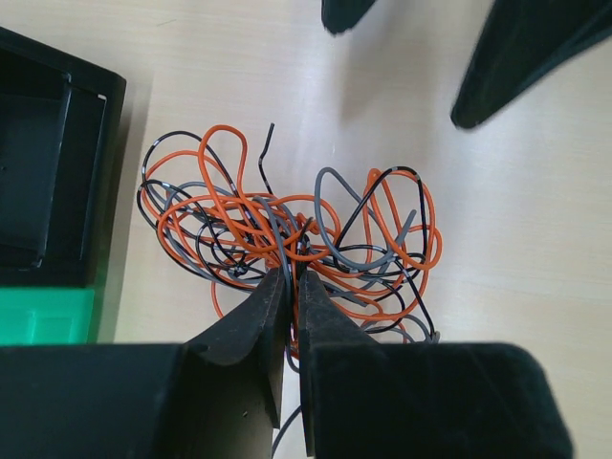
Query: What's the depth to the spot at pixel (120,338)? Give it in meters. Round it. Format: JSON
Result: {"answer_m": 0.23}
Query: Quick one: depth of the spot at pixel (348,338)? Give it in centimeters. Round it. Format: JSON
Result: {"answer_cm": 8}
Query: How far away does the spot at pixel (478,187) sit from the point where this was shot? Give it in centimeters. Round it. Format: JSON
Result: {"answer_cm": 21}
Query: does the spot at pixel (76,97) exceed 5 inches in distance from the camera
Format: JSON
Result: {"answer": true}
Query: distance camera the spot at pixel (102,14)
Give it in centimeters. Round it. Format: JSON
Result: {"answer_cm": 24}
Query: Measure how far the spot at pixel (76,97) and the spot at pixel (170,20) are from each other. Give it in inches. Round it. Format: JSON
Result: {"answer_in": 3}
